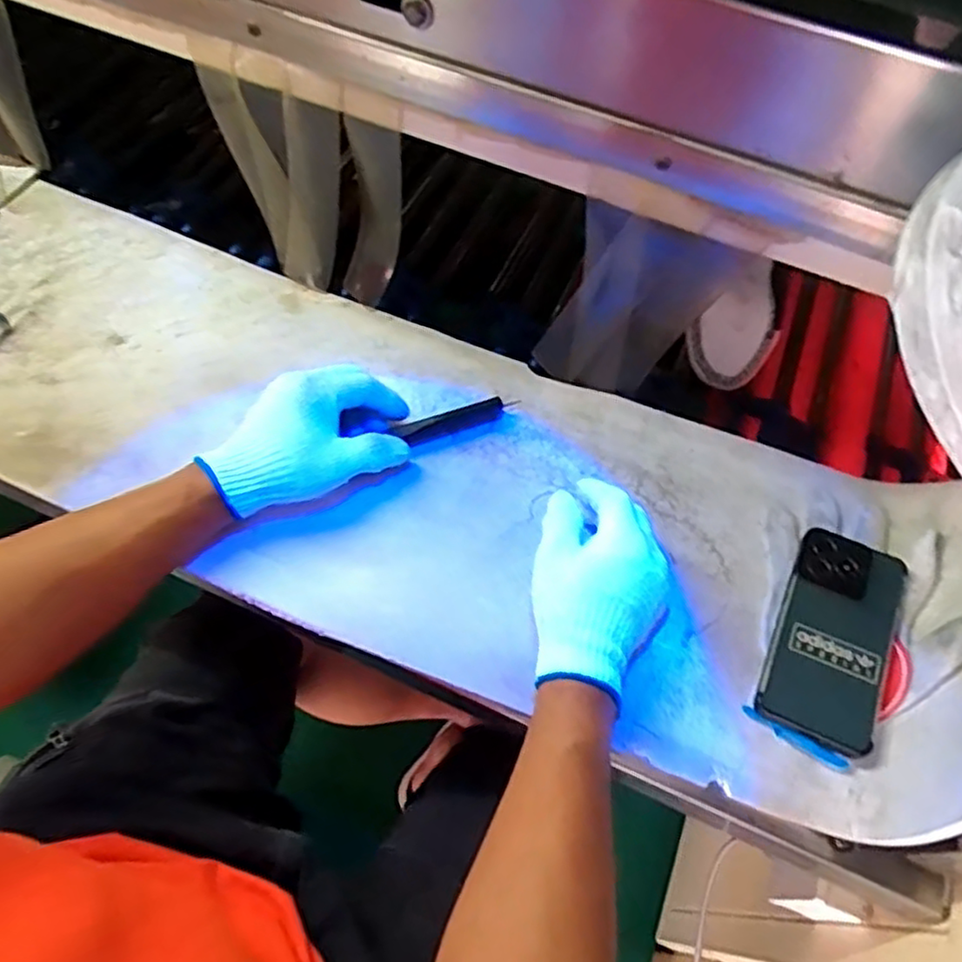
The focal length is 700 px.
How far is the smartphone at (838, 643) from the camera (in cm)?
52.3
